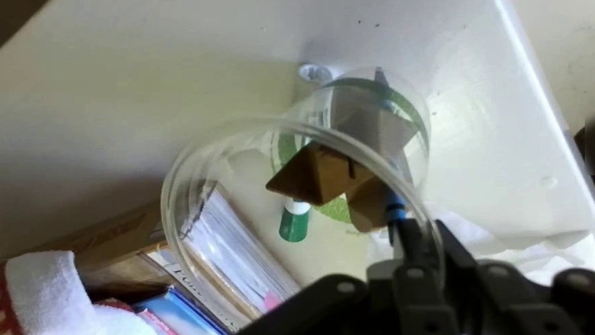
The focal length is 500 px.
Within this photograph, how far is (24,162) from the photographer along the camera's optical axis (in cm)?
35.4

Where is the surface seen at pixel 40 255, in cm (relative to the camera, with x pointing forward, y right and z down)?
(31.5, -15.6, 5.4)

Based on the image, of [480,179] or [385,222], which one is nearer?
[385,222]

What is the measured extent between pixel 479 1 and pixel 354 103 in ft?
0.278

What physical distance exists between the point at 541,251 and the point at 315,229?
14.7 cm

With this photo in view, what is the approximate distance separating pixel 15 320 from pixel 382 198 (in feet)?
0.759

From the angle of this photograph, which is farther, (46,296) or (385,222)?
(46,296)

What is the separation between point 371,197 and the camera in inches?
7.11

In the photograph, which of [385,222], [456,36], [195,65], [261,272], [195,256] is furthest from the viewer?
[261,272]

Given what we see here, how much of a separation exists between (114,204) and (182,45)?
14.9 cm

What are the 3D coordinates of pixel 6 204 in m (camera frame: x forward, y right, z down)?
(0.388, -0.216, 0.028)

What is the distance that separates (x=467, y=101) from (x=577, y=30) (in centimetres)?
25.6

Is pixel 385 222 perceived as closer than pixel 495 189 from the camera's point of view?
Yes

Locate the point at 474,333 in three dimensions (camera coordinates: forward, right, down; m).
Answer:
(0.121, 0.045, 0.042)

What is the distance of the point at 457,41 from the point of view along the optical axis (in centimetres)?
23.2

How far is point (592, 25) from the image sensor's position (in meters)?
0.422

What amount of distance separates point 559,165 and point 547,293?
0.169 metres

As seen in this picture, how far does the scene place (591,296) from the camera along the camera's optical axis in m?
0.108

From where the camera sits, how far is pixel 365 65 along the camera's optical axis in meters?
0.250

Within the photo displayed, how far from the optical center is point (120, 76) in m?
0.289

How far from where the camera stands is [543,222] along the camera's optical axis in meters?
0.286

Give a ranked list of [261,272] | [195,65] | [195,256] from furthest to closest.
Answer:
1. [261,272]
2. [195,256]
3. [195,65]

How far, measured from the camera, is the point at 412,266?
0.417 ft
